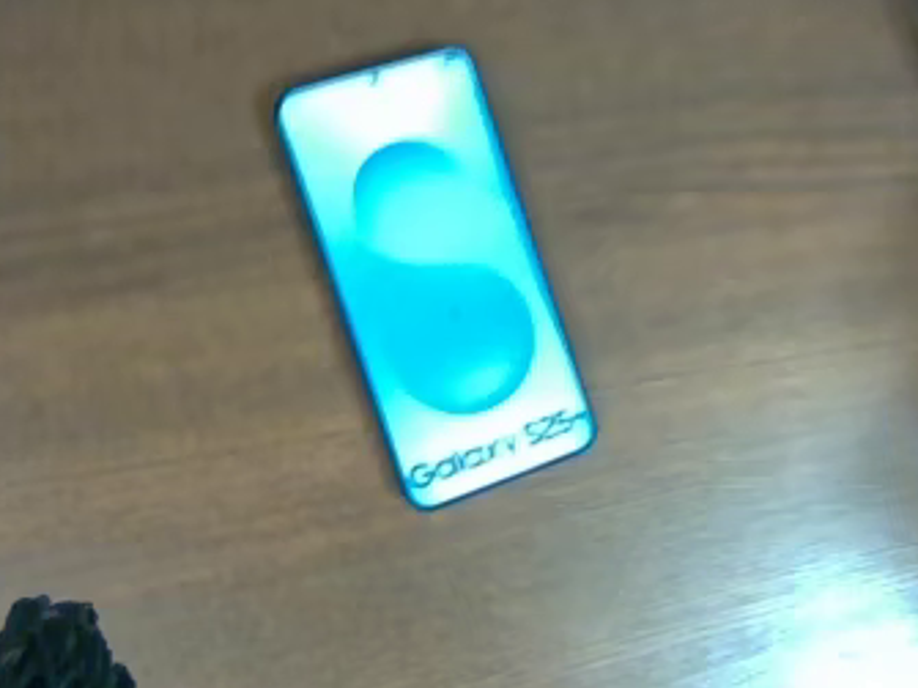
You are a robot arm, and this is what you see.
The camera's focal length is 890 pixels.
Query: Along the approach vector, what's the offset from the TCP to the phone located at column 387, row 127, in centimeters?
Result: Estimated 25.2 centimeters.
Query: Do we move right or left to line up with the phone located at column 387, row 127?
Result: Left, as far as I can tell.
